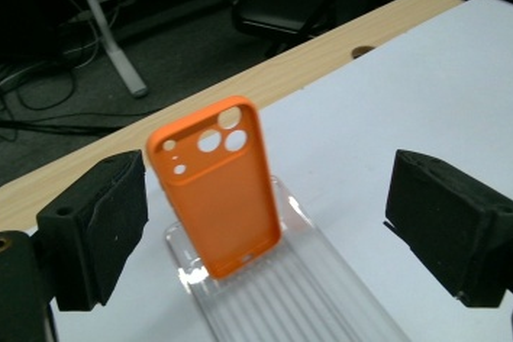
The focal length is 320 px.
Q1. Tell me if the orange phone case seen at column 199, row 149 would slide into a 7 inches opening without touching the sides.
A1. Yes.

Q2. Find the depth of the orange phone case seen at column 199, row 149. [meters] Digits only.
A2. 0.207

